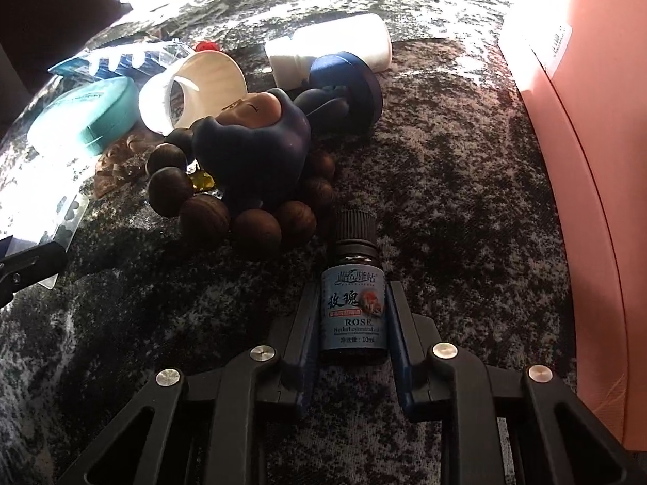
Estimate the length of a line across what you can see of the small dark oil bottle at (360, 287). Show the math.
Physical size ~ 2.3 cm
Endpoints: (321, 287), (385, 287)
Size in the image = 385 - 321 = 64 px
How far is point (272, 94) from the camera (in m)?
0.13
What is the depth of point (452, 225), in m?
0.14
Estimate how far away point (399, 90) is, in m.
0.20
